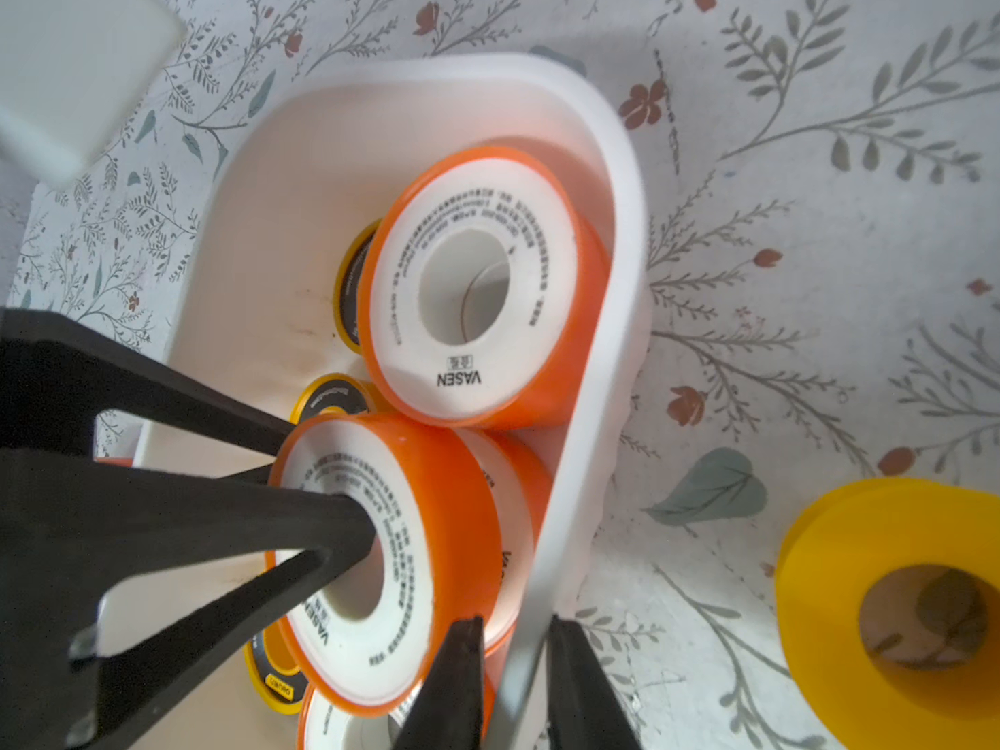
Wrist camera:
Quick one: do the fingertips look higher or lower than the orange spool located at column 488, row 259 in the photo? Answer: Lower.
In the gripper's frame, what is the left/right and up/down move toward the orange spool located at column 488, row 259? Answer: 0.8 cm to the left and 6.0 cm up.
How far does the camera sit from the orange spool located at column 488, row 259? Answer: Roughly 13.2 cm.
